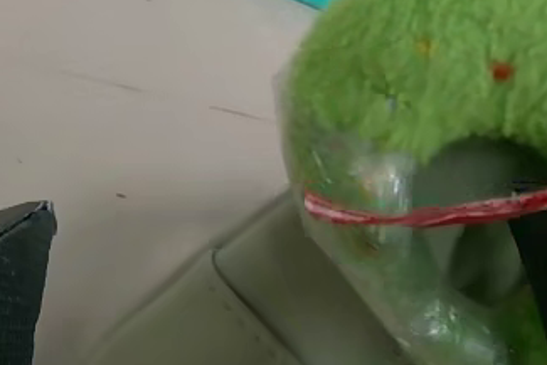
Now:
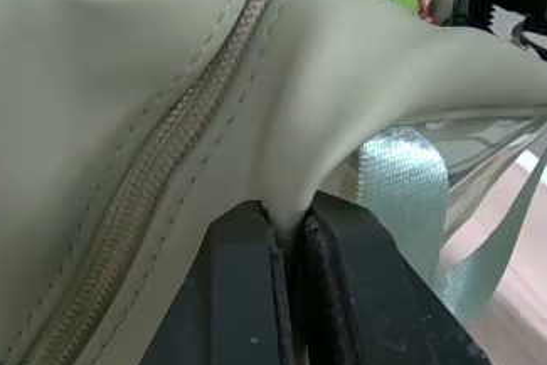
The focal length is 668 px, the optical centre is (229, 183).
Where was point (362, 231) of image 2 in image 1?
on the gripper
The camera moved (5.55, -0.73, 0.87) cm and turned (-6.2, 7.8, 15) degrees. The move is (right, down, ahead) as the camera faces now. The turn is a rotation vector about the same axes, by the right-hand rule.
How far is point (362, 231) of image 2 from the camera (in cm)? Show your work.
Match in image 1: it moves with the camera, so can't triangulate
Depth ≈ 8.0 cm
